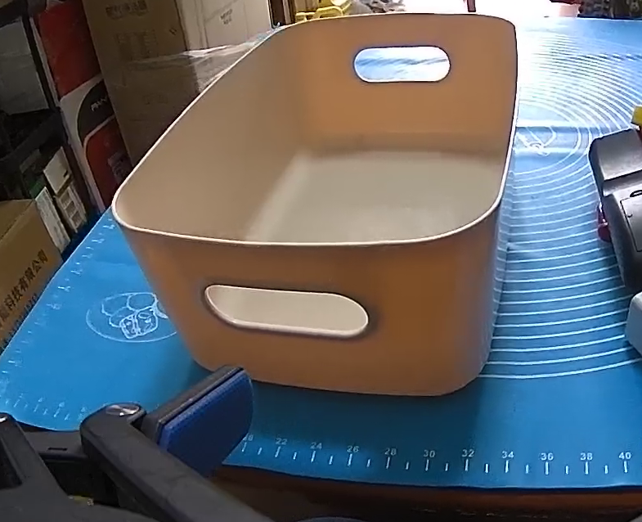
The scene depth at the blue mat at [559, 348] is 324 mm.
From the lens, the beige bin at [323, 202] is about 480 mm away.
Point [180, 363] lies at roughly 376 mm from the camera.
Relative to the camera, point [124, 224] sits at a depth of 285 mm.
